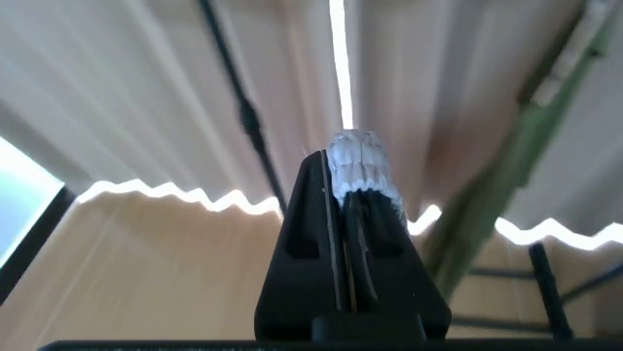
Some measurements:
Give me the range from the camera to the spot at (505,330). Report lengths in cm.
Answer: 94.9 cm
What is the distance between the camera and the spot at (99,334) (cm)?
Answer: 117.4 cm
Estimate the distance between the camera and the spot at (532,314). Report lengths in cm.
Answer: 95.9 cm
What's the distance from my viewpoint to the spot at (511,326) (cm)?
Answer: 95.1 cm
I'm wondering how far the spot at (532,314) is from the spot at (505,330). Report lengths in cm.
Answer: 10.0 cm
